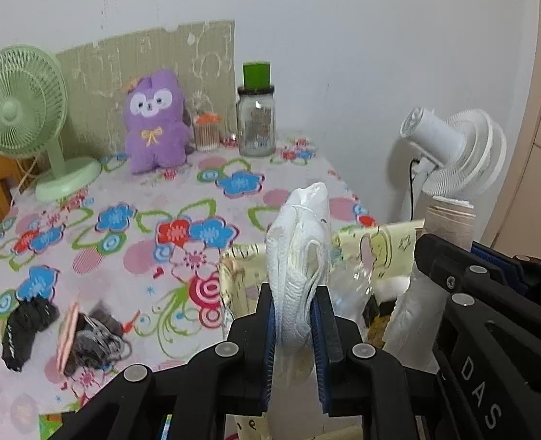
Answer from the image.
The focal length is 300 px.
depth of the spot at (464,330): 0.058 m
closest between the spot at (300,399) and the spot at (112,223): the spot at (300,399)
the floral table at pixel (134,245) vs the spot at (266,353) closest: the spot at (266,353)
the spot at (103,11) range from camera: 0.455 m
